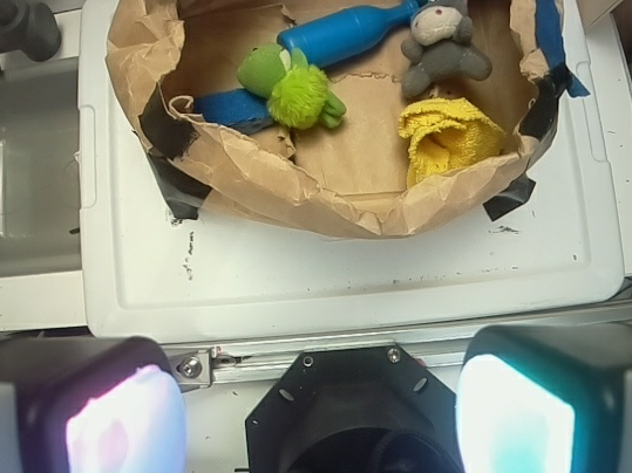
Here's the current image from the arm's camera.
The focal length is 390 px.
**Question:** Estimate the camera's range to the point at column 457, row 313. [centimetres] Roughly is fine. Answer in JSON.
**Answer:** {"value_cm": 29}

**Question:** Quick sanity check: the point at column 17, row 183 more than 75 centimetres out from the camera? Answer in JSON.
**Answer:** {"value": false}

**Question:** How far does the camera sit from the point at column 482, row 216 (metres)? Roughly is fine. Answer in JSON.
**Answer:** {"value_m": 0.29}

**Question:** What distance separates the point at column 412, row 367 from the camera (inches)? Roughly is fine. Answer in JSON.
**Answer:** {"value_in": 11}

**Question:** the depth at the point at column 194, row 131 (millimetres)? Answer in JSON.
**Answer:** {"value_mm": 166}

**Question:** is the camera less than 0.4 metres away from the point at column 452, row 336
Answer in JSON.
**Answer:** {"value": true}

